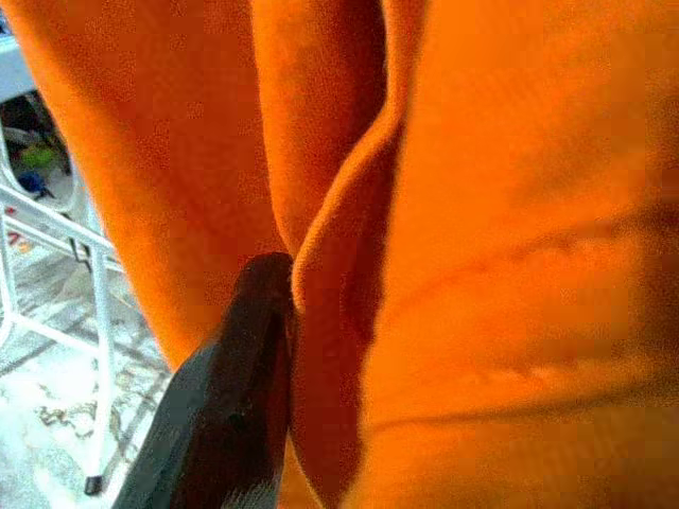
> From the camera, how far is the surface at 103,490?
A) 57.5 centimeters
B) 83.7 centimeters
B)
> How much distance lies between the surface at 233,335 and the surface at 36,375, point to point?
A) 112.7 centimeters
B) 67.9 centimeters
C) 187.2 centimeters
A)
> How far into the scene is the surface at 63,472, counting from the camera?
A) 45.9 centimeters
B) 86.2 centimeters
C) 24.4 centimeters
B)
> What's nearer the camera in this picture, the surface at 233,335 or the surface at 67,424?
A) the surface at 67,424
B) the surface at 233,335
B)
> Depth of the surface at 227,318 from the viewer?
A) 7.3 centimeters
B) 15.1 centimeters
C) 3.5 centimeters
A)
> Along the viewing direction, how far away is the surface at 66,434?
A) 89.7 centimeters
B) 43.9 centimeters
A)
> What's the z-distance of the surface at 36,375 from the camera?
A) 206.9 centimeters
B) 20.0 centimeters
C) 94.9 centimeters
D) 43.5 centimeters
C)
